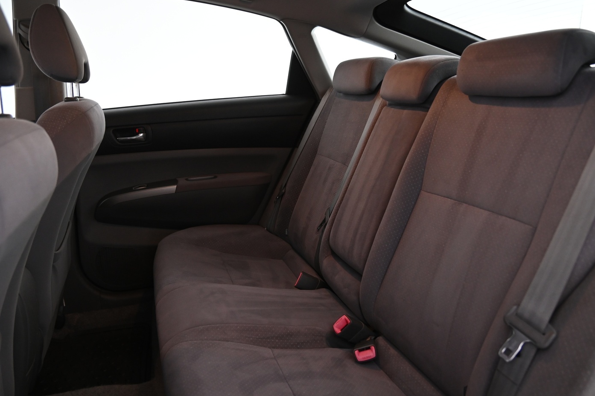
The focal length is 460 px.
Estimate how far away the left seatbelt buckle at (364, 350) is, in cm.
100.5
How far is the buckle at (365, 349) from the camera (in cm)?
100.5
